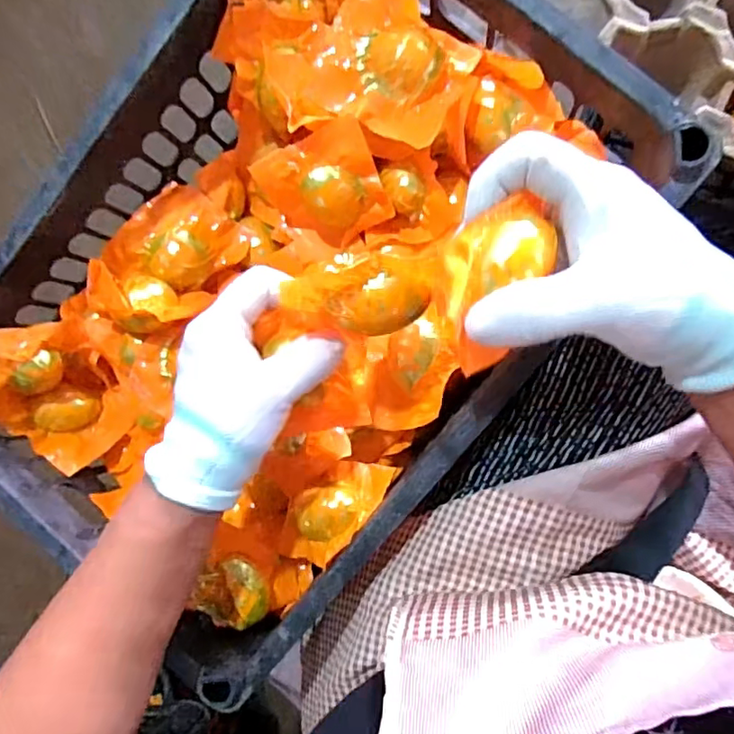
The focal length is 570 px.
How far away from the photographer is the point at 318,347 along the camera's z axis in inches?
12.06

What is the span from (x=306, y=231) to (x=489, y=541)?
255mm

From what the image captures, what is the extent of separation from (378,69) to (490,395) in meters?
0.214

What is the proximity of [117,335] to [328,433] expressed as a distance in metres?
0.194

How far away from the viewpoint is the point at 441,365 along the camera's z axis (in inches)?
14.24

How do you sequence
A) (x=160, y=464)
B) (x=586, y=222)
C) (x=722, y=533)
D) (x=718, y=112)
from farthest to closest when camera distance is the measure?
(x=718, y=112) > (x=722, y=533) > (x=160, y=464) > (x=586, y=222)

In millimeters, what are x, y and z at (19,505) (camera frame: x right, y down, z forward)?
(-224, 91, 369)

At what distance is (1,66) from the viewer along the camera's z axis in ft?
3.058

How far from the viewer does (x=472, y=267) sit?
253 mm

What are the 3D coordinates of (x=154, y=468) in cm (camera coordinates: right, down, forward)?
(-10.7, 5.3, 28.9)

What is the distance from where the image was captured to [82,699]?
27.0 cm

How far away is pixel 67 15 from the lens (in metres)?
0.931

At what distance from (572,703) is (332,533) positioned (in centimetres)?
19.6

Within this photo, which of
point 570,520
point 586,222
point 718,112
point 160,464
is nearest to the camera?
point 586,222

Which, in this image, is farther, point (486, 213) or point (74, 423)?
point (74, 423)

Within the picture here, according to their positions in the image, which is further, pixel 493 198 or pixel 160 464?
pixel 160 464

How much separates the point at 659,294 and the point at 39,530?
0.382 meters

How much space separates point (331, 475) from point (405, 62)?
10.44 inches

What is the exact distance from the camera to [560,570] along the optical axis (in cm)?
32.5

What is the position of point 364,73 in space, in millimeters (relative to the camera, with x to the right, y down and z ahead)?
(-1, -180, 362)

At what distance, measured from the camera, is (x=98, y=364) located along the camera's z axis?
1.464 feet

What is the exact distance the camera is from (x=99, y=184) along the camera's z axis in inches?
15.51

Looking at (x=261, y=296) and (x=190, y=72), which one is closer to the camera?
(x=261, y=296)
